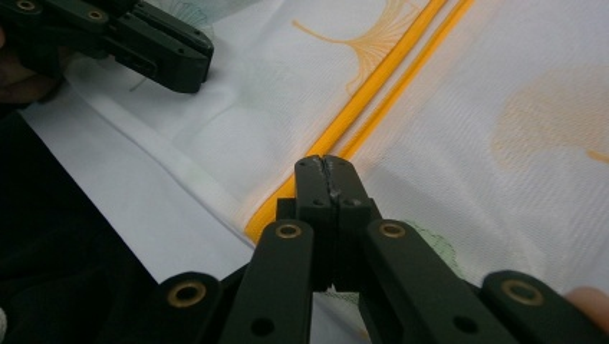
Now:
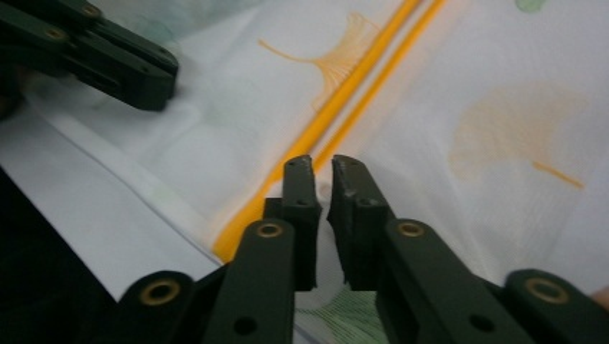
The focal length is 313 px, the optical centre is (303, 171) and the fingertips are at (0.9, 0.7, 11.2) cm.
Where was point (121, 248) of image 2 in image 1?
[156, 226]
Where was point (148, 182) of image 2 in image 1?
[182, 164]
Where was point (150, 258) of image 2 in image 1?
[184, 237]
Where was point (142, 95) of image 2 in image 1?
[178, 76]
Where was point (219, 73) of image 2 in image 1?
[252, 55]
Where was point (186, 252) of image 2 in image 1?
[219, 233]
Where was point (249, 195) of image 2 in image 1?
[281, 179]
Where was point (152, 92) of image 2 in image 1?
[187, 74]
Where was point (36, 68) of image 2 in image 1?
[78, 49]
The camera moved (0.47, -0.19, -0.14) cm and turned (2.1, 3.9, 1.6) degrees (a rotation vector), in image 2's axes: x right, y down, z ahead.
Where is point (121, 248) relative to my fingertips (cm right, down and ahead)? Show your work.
Same point in image 1: (156, 226)
Lens distortion: small
Corrected for the turn = (156, 226) rotated by (-2.1, -3.9, -1.6) degrees = (130, 245)
Disparity in x = 130 - 121 = 9 px, too small to triangulate
Depth ~ 13.2 cm
Right of the camera = (x - centre x) * depth / focal length = (121 - 303) * 13.2 / 313 = -7.7 cm
Down from the camera = (y - centre y) * depth / focal length = (248 - 171) * 13.2 / 313 = 3.2 cm
From the fingertips = (right, down, depth) - fingertips = (-7.7, 3.2, 13.2) - (0.9, 0.7, 11.2) = (-8.6, 2.5, 2.0) cm
Would the fingertips close on that exact spot? no
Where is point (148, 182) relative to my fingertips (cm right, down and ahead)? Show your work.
Same point in image 1: (182, 164)
Lens distortion: small
Corrected for the turn = (182, 164) rotated by (-2.1, -3.9, -1.6) degrees = (157, 179)
Disparity in x = 157 - 148 = 9 px, too small to triangulate
Depth ~ 14.2 cm
Right of the camera = (x - centre x) * depth / focal length = (148 - 303) * 14.2 / 313 = -7.0 cm
Down from the camera = (y - centre y) * depth / focal length = (182 - 171) * 14.2 / 313 = 0.5 cm
From the fingertips = (right, down, depth) - fingertips = (-7.0, 0.5, 14.2) - (0.9, 0.7, 11.2) = (-7.9, -0.2, 3.0) cm
Would the fingertips close on that exact spot? no
